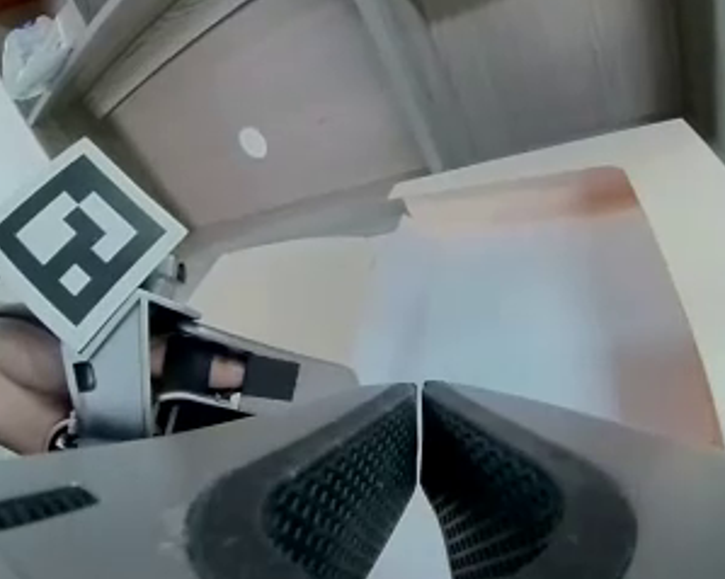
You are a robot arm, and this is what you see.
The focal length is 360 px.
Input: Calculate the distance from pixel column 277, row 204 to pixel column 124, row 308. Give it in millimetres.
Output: It's about 478 millimetres.
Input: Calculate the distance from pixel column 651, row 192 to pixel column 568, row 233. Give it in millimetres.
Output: It's about 89 millimetres.
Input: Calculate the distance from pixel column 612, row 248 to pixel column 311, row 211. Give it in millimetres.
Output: It's about 392 millimetres.
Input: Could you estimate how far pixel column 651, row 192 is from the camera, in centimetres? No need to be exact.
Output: Approximately 16 centimetres.
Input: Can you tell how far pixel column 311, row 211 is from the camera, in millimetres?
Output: Looks like 509 millimetres.
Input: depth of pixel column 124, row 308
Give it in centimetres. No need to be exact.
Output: It's about 13 centimetres away.
